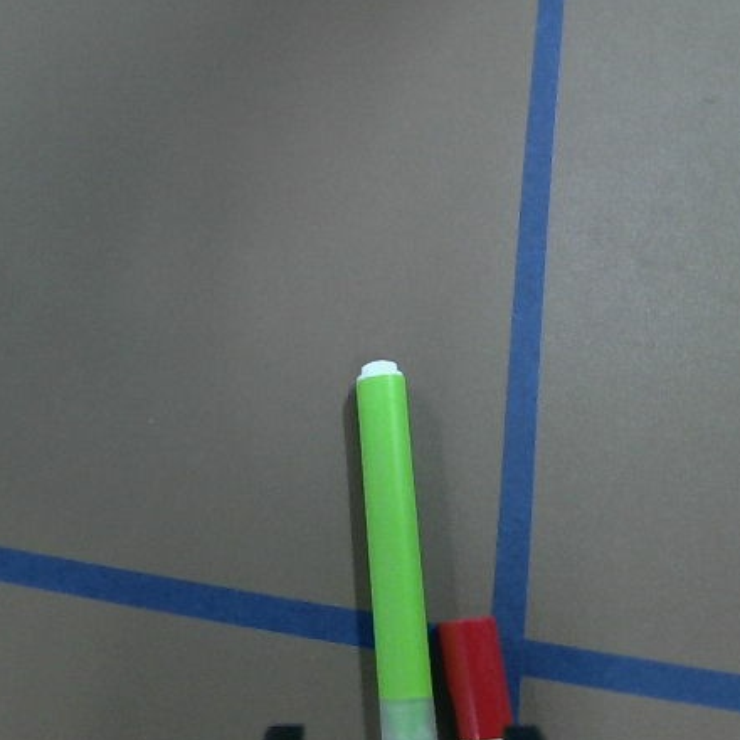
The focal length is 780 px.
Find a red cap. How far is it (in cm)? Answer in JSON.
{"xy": [475, 673], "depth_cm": 21.3}
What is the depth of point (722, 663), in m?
0.22
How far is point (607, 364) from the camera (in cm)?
25.6
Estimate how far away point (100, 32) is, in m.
0.31
